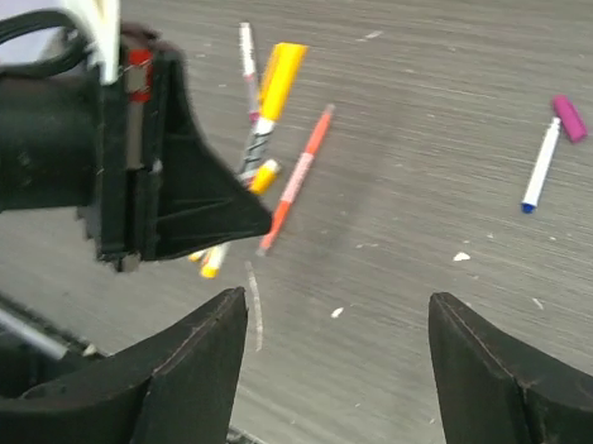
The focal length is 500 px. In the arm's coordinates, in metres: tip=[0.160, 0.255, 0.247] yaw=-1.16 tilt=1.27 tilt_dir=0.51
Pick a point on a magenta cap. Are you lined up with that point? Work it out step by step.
Magenta cap: at (565, 109)
Going straight down, the gripper lands at: (441, 384)
Gap right in the image ≈ 0.114 m
Gap up in the image ≈ 0.202 m
Image right, in the arm's axes = (cos(yaw), sin(yaw)) = (cos(-1.16), sin(-1.16)) = (0.399, -0.917)
Image up, in the arm's axes = (-sin(yaw), cos(yaw)) = (0.917, 0.399)
Move = gap right × image right + gap up × image up = 0.114 × (0.399, -0.917) + 0.202 × (0.917, 0.399) = (0.231, -0.024) m
New position = tip + move = (0.160, 0.255) + (0.231, -0.024) = (0.391, 0.231) m
Length of the move = √(0.231² + (-0.024)²) = 0.232 m
Lined up (within 0.02 m)? 0.232 ≥ 0.02, so no
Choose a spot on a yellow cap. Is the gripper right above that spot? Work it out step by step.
Yellow cap: at (287, 56)
Going straight down, the gripper lands at: (441, 384)
Gap right in the image ≈ -0.043 m
Gap up in the image ≈ 0.145 m
Image right, in the arm's axes = (cos(yaw), sin(yaw)) = (cos(-1.16), sin(-1.16)) = (0.399, -0.917)
Image up, in the arm's axes = (-sin(yaw), cos(yaw)) = (0.917, 0.399)
Move = gap right × image right + gap up × image up = -0.043 × (0.399, -0.917) + 0.145 × (0.917, 0.399) = (0.116, 0.097) m
New position = tip + move = (0.160, 0.255) + (0.116, 0.097) = (0.276, 0.352) m
Length of the move = √(0.116² + 0.097²) = 0.151 m
Lined up (within 0.02 m)? 0.151 ≥ 0.02, so no
